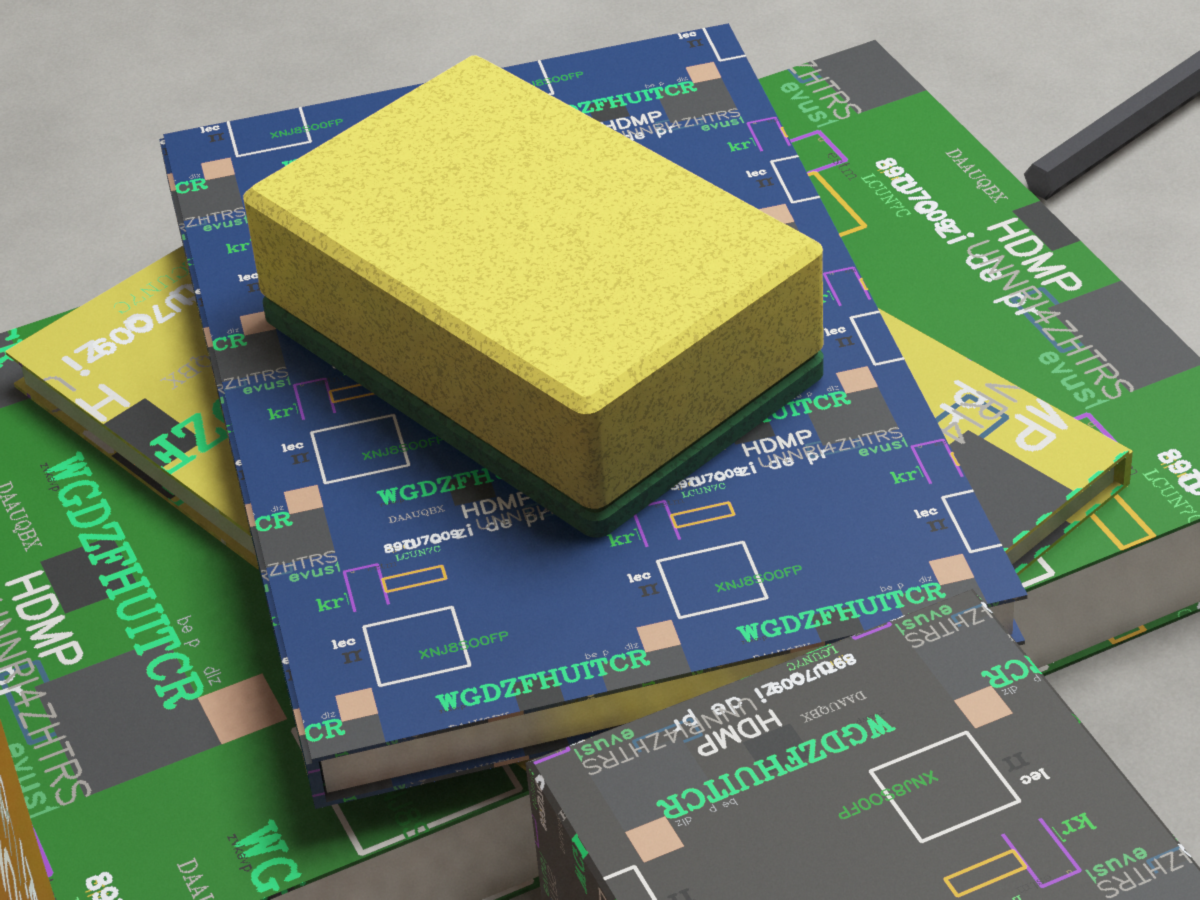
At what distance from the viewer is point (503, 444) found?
496 mm

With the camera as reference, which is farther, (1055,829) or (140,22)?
(140,22)

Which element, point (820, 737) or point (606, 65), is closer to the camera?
point (820, 737)

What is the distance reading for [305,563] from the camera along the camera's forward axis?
19.36 inches

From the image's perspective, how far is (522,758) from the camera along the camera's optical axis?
471mm

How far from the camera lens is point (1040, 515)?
0.507 meters

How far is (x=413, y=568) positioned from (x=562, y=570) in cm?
2.6

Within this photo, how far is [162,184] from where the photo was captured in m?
0.655

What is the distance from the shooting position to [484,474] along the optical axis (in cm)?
50.6

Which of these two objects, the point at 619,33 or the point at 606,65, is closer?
the point at 606,65

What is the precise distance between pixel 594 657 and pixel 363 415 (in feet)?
0.251

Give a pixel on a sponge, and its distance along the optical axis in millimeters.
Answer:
(539, 290), 493 millimeters

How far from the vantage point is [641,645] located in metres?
0.472

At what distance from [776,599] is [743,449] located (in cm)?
3.8

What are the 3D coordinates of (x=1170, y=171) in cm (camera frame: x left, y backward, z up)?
(-12.8, -63.6, 6.3)

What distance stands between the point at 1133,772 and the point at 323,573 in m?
0.149

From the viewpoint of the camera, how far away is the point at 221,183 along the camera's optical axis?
575 mm

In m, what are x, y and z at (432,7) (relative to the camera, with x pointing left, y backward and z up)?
(0.042, -0.703, 0.110)
